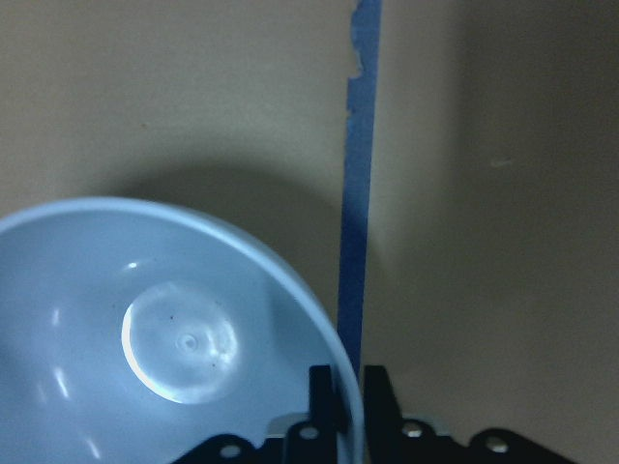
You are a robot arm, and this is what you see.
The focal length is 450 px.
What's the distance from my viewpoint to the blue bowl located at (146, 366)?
Somewhere near 18.5 centimeters.
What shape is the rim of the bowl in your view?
Round
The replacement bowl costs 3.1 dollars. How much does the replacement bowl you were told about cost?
The replacement bowl costs 3.1 dollars.
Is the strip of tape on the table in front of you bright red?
No, the strip of tape on the table is blue.
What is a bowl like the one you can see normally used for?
Holding food
